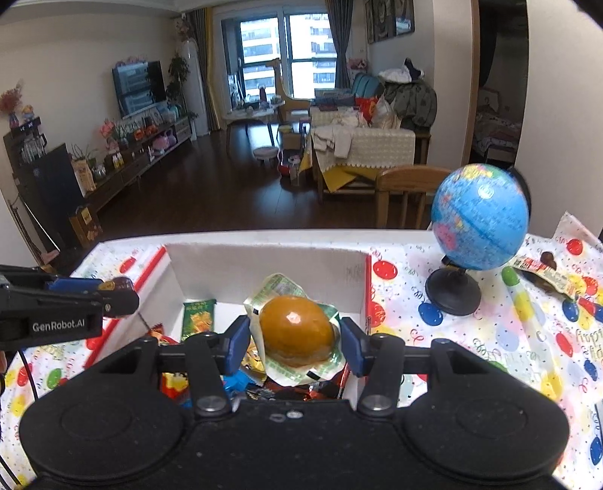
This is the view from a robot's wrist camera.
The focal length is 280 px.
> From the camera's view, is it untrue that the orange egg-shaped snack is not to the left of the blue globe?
yes
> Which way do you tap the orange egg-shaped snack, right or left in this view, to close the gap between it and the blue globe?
right
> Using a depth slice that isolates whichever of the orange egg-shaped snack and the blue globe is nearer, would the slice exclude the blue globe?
yes
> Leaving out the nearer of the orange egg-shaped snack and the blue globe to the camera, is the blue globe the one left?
yes
